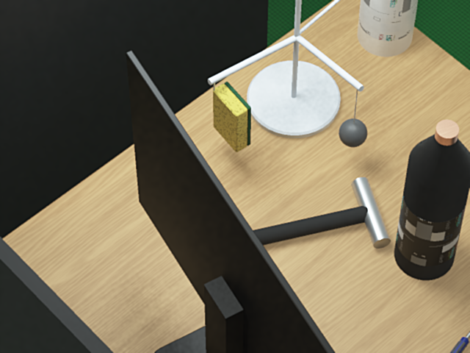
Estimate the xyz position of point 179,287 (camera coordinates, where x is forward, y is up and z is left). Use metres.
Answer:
(2.325, -0.159, 0.080)

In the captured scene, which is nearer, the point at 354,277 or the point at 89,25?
the point at 354,277

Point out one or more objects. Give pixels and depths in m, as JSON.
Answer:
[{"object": "ball", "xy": [352, 132], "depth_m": 2.366}, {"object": "bottle", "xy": [433, 204], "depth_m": 2.168}]

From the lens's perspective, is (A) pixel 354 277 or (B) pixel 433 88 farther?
(B) pixel 433 88

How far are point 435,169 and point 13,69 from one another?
74.1cm

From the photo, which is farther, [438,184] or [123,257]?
[123,257]

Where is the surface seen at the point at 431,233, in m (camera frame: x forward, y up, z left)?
(2.227, -0.078, -0.270)

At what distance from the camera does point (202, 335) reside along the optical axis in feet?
7.445

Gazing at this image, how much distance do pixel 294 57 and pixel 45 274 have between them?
49.0 cm

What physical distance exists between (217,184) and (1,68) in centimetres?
73.2

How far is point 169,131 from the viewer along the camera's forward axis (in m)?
1.952

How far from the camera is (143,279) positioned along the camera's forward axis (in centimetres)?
233.2

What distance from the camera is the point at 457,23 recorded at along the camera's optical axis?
3.548 m

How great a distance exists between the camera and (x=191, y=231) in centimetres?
205.9

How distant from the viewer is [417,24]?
354.7cm

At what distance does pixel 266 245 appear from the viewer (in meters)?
2.365

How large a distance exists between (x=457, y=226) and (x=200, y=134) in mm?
453

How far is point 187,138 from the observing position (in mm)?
1907
